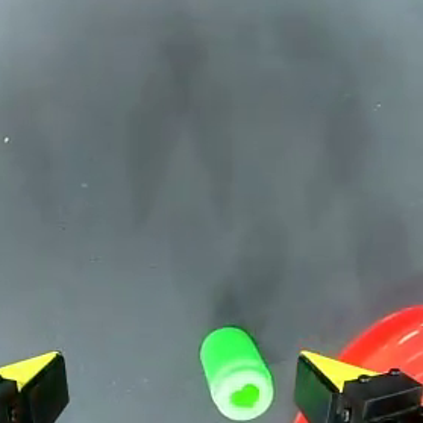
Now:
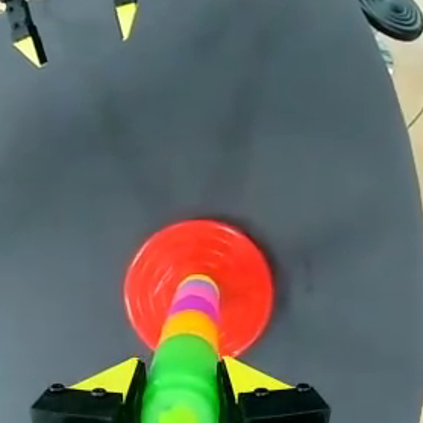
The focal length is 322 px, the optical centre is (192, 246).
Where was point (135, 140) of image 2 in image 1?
[364, 110]
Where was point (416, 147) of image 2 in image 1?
out of view
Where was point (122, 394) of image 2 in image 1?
on the gripper
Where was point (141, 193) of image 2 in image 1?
[371, 228]
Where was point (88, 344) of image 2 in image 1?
out of view
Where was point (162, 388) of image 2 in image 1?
moved
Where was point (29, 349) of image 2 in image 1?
out of view
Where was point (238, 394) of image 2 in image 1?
on the gripper
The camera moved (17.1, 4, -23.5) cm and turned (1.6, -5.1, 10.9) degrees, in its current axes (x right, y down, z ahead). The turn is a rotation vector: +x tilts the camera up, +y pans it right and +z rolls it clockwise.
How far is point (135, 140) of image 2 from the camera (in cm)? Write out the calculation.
Same point in image 1: (364, 110)
Lens distortion: too large to triangulate
Depth by eye ≈ 38.7 cm
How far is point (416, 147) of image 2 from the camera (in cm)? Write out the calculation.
Same point in image 1: out of view, so can't triangulate
Depth by eye ≈ 106.0 cm
